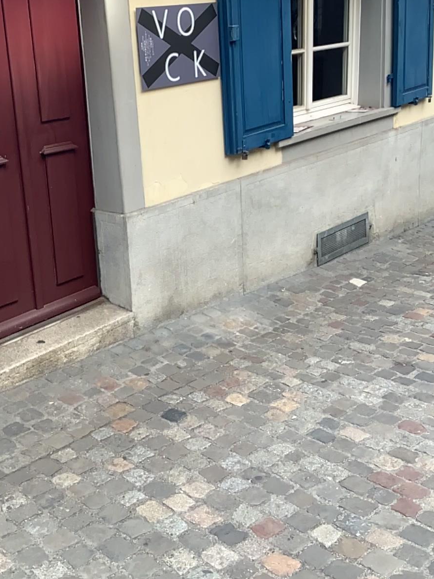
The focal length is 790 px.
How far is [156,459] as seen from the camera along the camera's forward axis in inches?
114

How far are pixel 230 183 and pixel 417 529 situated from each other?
2311mm

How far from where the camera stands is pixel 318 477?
279 cm

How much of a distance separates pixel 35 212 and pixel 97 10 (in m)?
0.99

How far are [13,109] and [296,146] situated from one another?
6.52 ft

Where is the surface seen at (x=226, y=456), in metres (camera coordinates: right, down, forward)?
(0.03, 0.60, 2.93)

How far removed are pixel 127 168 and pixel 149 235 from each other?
0.37m

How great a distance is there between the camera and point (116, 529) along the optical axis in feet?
8.18

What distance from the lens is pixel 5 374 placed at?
3.37m

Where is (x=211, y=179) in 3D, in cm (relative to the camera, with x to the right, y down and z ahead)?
(-3, -59, 423)

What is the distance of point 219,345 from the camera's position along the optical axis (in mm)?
3894

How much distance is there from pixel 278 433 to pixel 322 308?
1469 millimetres

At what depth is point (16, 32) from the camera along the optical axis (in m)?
3.32

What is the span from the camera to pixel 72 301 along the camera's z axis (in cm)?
392

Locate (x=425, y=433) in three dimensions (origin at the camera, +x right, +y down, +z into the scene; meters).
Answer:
(0.79, 0.54, 3.09)

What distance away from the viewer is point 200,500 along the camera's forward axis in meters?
2.65

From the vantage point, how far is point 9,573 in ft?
7.49
